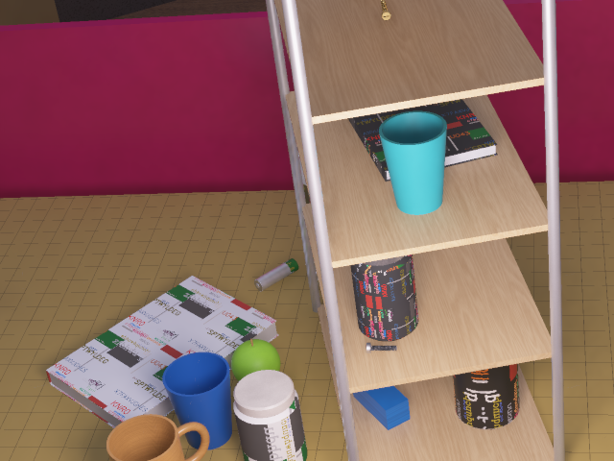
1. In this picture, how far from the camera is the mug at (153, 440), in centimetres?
150
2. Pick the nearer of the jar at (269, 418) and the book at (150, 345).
jar
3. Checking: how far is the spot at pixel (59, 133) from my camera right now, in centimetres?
211
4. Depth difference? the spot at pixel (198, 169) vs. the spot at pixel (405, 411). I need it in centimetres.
58
